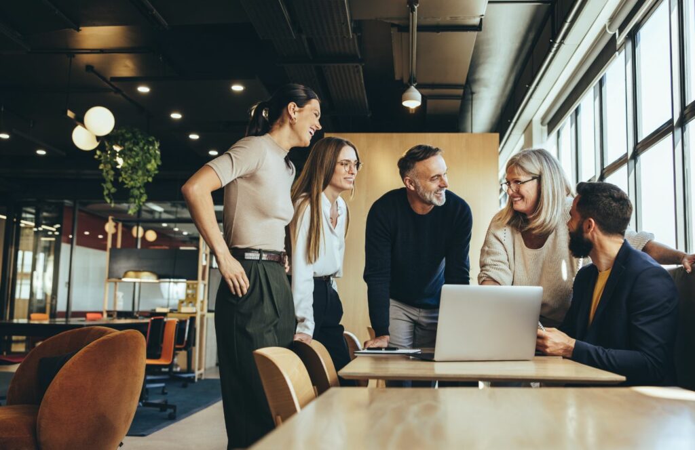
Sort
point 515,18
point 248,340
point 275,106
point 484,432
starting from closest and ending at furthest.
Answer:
point 484,432, point 248,340, point 275,106, point 515,18

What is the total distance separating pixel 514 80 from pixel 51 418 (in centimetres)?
713

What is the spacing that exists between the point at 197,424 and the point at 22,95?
5275mm

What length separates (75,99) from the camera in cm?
826

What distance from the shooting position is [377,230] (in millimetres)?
2842

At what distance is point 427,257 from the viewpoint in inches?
112

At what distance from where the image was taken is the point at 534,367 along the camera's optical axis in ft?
5.85

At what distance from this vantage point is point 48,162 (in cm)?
1105

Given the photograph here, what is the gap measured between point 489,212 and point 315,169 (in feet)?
14.9

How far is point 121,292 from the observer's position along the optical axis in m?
12.7

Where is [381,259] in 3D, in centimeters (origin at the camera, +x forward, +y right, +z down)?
(281, 15, 16)

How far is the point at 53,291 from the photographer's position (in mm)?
11906

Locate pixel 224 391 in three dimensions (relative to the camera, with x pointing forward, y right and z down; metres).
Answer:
(1.97, -0.39, 0.53)

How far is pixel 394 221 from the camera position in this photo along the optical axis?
2865mm

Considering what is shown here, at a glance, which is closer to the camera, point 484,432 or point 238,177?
point 484,432

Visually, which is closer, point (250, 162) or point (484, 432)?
point (484, 432)

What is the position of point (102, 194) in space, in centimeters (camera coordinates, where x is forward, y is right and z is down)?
(1155, -460, -57)

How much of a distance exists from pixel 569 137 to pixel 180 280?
22.1 ft

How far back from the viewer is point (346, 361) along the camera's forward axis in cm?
279

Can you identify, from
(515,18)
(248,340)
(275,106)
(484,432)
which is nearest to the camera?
(484,432)

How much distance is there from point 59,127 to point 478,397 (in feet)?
32.0

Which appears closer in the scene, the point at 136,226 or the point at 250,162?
the point at 250,162

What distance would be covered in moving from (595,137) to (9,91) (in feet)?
23.7
